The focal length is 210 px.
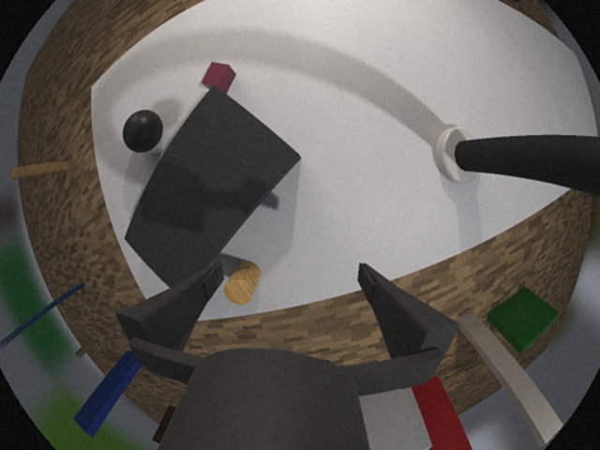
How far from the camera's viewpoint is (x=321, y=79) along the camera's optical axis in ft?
0.76

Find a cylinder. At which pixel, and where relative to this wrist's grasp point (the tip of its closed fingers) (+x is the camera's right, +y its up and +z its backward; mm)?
(243, 283), offset (-63, -36, -87)

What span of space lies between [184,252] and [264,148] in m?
0.16

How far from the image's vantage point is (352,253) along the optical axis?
0.958ft

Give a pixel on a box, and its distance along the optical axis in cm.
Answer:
(206,187), 21.2 cm

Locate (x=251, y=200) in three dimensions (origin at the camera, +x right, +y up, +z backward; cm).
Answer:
(-5.1, 2.6, -21.4)

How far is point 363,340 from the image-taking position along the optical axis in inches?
45.51

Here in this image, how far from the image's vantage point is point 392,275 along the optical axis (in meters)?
0.30

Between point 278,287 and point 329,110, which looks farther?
point 278,287

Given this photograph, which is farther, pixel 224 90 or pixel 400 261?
pixel 400 261

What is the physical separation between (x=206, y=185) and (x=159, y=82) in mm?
235

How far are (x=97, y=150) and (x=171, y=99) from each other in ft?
0.72

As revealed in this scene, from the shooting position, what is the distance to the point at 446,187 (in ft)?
0.85

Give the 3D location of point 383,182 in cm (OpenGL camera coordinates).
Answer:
(11.5, 5.9, -26.4)

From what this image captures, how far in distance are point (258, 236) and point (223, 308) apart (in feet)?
0.52

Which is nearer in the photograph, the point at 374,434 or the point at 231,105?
the point at 231,105

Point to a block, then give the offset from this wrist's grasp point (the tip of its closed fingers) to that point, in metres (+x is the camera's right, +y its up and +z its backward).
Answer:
(218, 76), offset (-0.097, 0.229, -0.047)

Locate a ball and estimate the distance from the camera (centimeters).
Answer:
(142, 131), 20.2 centimeters

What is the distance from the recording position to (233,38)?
213 mm

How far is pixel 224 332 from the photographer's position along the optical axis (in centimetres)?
118.3

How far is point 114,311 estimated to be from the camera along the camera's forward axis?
4.136ft
